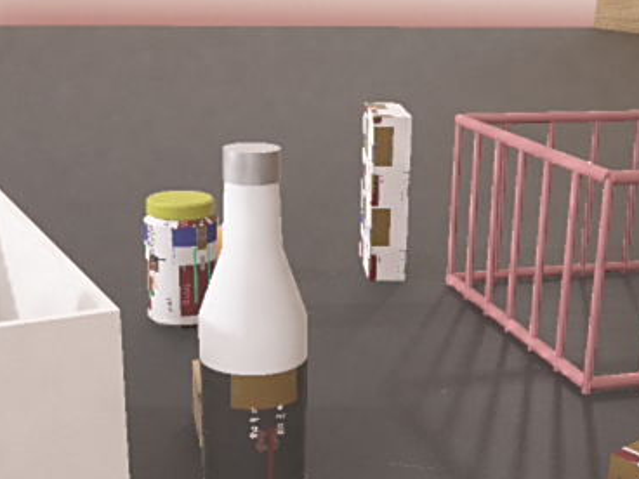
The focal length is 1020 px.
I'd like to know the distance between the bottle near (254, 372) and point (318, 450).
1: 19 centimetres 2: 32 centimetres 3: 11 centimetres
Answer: 1
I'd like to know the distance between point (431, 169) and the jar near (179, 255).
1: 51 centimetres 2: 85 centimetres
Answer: 2
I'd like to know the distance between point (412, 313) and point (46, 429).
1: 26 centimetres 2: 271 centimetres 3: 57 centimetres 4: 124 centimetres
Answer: 3
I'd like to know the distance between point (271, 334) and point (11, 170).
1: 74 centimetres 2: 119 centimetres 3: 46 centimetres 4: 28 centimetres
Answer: 2
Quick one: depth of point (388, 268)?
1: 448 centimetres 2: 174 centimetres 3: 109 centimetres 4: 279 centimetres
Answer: 3
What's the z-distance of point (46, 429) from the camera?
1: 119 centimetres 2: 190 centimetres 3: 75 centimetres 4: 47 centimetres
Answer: 4
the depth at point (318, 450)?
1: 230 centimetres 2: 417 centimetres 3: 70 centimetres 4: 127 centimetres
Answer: 3
